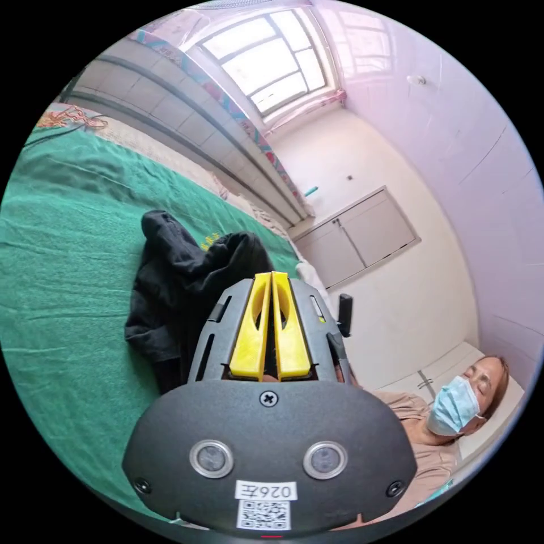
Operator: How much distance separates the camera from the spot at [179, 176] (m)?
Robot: 0.45 m
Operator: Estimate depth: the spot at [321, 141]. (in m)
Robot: 2.80 m
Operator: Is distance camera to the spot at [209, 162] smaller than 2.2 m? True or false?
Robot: true
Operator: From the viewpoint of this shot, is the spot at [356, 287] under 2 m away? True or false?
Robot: false
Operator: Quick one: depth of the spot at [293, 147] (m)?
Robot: 3.08 m
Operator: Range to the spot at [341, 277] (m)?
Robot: 2.83 m
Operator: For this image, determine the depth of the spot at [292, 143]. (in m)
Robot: 3.08 m
